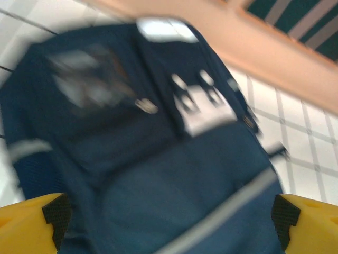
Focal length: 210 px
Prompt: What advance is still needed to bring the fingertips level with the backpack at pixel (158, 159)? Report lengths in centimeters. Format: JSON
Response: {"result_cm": 14.5}

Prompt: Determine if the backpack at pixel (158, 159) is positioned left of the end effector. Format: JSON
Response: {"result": true}

